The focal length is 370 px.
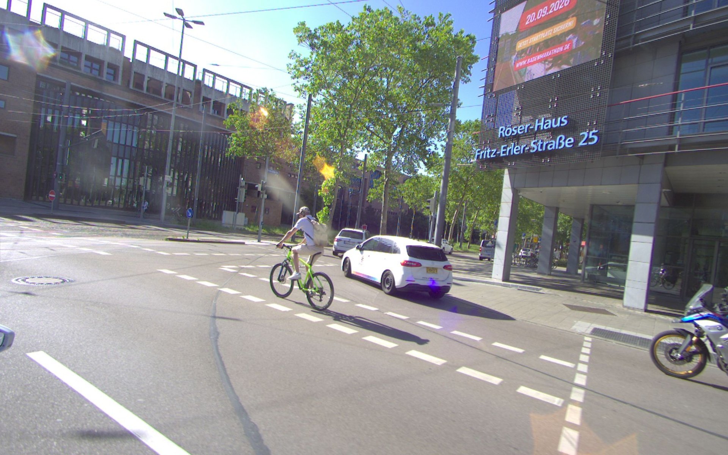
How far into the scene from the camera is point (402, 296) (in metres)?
10.2

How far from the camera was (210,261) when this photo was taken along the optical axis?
1147 centimetres

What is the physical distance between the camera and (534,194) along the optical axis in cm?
1674

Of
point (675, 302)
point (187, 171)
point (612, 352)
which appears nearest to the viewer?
point (612, 352)

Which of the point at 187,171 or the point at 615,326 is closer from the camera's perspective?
the point at 615,326

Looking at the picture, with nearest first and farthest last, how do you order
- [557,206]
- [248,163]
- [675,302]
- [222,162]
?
[675,302]
[557,206]
[222,162]
[248,163]

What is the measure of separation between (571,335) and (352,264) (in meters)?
6.28

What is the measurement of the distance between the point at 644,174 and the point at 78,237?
781 inches

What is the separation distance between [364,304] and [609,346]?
5002mm

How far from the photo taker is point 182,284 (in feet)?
24.9

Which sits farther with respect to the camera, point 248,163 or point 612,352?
point 248,163

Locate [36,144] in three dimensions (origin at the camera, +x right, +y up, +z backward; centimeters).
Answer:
(-3487, 948, -3963)

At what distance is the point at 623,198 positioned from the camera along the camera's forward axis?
14812 mm

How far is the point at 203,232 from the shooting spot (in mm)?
26019

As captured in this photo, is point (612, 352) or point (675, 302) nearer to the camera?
point (612, 352)

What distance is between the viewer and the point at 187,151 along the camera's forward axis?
156 feet

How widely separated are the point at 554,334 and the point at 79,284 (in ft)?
30.4

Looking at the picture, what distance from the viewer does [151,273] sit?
8214mm

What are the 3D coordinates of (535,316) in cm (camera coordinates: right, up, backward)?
(440, -197, -966)

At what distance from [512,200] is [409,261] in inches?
338

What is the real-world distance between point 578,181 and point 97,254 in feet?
51.0

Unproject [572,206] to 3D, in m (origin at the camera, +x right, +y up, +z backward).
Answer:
(10.49, 1.54, -18.97)

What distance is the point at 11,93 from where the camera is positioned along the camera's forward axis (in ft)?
123
